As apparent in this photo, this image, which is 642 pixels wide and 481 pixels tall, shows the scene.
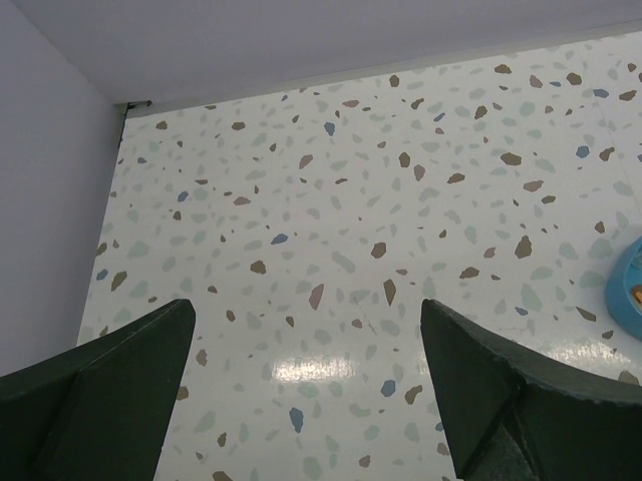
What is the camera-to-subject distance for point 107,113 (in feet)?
1.876

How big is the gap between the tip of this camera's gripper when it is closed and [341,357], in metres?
0.240

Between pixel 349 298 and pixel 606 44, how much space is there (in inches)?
16.58

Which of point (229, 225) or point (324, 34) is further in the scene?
point (324, 34)

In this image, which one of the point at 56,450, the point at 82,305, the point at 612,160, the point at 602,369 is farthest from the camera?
the point at 82,305

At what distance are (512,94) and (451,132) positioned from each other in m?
0.085

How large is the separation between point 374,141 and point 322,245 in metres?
0.141

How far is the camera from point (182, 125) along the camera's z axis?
0.532 metres

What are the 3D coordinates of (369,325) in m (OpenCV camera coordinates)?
(0.041, 0.079, 0.379)

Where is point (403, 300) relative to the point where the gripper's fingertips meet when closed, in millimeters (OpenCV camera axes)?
(83, 31, 234)

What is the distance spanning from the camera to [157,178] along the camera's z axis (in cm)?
50.3

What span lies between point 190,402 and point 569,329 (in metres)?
0.361

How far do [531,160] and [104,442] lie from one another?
44.1 cm

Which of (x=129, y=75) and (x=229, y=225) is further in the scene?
(x=129, y=75)

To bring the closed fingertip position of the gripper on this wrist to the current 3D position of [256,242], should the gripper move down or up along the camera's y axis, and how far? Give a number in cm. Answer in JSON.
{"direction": "up", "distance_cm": 2.6}

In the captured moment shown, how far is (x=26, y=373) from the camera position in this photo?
81 mm

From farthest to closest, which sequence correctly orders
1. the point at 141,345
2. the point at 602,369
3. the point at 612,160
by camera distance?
the point at 612,160
the point at 602,369
the point at 141,345

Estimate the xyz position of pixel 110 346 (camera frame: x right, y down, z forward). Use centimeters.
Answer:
(-5.4, 2.5, 9.6)

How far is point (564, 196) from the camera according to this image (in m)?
0.390

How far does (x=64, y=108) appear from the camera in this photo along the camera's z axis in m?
0.495

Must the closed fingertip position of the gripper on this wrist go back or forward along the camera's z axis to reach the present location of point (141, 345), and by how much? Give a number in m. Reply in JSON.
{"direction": "back", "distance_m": 0.043}

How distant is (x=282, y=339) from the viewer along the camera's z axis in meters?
0.390

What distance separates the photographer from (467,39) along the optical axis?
0.488m

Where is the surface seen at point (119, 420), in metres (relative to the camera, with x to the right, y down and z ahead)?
(-0.051, 0.043, 0.094)

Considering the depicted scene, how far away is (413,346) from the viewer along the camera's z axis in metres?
0.364

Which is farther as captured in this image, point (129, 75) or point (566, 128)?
point (129, 75)

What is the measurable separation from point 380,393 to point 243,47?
44.3 cm
